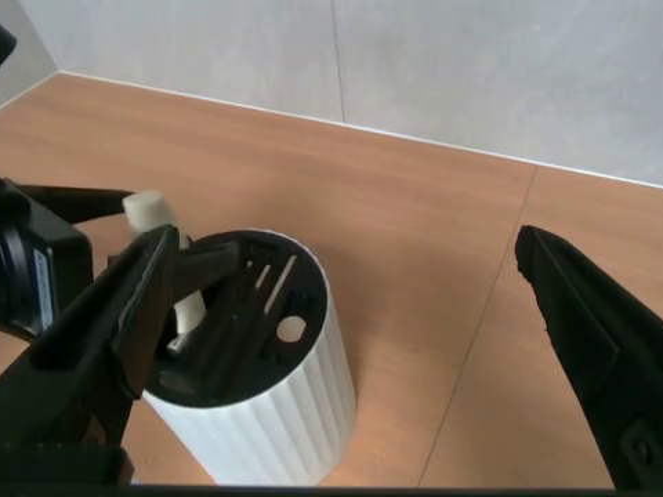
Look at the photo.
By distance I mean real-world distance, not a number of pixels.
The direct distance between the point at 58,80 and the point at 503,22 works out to 99 cm.
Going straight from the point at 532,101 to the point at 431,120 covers 14 cm.
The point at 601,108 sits 54 cm from the camera.
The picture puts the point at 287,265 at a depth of 33 cm.
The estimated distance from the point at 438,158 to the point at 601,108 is 22 cm.
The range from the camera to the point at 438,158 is 68 cm.
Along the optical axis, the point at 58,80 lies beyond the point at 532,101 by 46 cm.
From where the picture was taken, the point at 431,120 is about 66 cm away.
